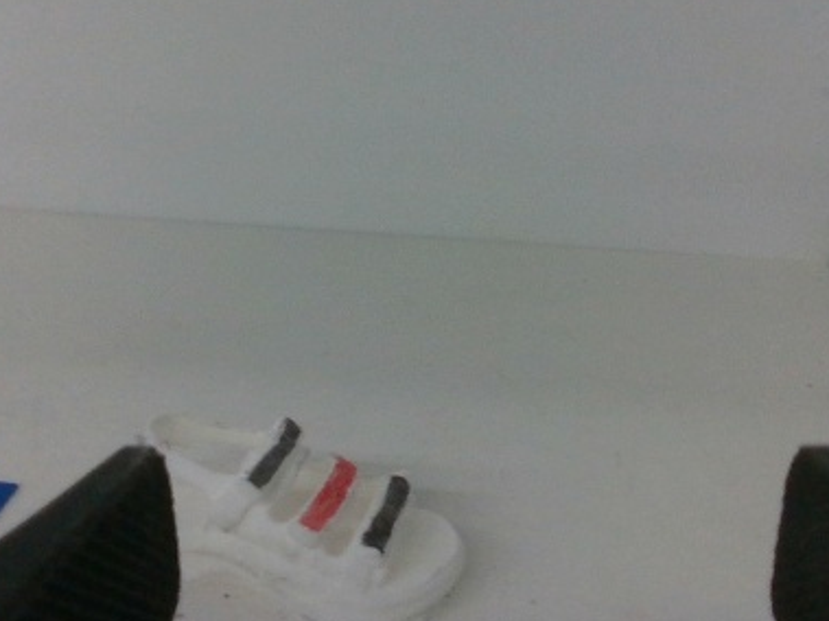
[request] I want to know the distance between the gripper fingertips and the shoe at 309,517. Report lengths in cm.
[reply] 23.5
